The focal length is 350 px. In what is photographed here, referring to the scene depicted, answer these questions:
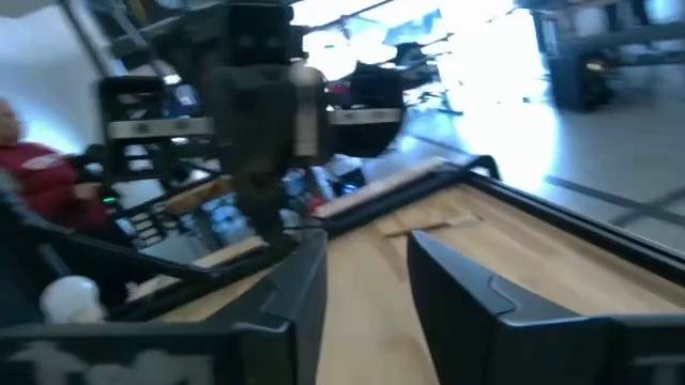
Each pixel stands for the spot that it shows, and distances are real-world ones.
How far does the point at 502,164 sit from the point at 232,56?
2.831m

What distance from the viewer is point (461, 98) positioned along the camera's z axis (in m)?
4.768

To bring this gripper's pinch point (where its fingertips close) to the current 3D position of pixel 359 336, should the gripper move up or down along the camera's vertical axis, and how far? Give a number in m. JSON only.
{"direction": "down", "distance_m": 0.148}

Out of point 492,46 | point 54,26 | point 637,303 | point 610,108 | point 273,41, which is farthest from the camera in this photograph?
point 492,46

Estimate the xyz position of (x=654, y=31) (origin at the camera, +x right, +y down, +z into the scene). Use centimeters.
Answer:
(237.6, -120.3, 261.2)

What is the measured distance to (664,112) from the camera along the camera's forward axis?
2460 mm

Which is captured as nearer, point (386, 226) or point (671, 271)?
point (671, 271)

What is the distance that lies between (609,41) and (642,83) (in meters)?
0.492

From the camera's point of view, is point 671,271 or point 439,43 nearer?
point 671,271

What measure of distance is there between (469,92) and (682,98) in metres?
2.413

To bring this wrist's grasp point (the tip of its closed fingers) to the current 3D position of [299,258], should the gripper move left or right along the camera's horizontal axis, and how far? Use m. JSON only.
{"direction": "left", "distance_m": 0.021}

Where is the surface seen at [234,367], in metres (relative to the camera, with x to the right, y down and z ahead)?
(-0.010, 0.018, 0.034)

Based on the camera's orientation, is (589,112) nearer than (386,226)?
No

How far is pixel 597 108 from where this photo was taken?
9.787 feet

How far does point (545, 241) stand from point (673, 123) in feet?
8.937

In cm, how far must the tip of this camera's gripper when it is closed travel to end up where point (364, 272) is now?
41.4

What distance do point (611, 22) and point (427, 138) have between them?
1.908 metres

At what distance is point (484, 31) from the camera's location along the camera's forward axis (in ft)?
14.730

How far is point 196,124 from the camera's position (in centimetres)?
21.3

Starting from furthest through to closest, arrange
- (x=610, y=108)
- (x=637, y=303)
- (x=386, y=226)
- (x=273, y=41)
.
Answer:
(x=610, y=108) > (x=386, y=226) > (x=637, y=303) > (x=273, y=41)

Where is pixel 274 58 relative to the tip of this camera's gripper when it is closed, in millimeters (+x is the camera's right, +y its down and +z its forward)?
(-54, -106, 120)

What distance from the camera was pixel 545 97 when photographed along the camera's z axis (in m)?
3.712

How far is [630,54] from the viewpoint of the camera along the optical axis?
2.871 m

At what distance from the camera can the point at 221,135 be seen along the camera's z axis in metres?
0.197

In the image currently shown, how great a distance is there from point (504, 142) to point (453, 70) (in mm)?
1984

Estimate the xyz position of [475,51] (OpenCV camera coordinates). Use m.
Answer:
(1.789, -1.837, 4.580)

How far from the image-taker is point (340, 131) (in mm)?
239
